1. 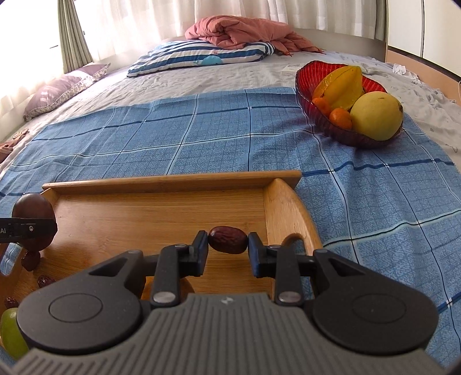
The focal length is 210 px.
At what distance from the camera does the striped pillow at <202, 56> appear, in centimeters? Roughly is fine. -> 83 centimeters.
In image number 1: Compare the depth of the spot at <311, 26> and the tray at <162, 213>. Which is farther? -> The spot at <311, 26>.
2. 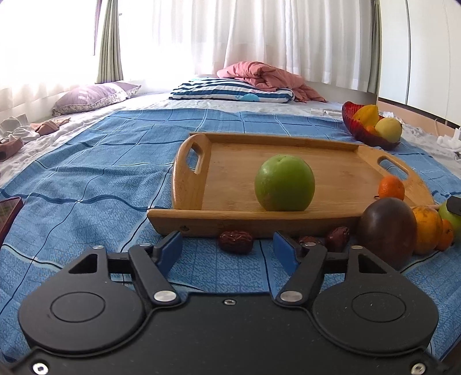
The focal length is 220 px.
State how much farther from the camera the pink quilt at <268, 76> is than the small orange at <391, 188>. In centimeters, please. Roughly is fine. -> 89 centimeters.
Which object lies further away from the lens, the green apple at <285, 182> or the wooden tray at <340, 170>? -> The wooden tray.
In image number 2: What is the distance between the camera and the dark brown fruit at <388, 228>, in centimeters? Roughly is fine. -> 13 centimeters.
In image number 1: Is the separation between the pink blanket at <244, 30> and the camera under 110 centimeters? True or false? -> True.
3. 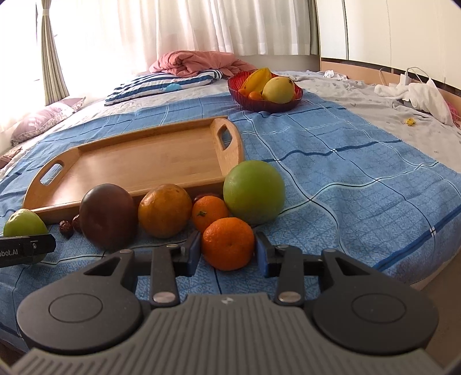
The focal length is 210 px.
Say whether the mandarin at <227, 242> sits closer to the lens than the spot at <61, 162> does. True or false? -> True.
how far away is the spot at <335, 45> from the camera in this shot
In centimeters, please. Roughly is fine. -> 118 centimeters.
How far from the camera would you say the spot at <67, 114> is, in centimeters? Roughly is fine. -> 121 centimeters.
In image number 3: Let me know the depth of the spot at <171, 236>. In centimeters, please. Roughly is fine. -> 19 centimeters.
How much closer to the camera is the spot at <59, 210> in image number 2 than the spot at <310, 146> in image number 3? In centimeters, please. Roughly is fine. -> 13 centimeters.
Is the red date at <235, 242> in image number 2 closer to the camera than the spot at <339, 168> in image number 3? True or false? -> True.
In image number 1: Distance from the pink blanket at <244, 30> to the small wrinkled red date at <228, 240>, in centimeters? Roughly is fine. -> 97 centimeters.
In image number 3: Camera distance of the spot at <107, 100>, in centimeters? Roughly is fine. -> 110 centimeters.
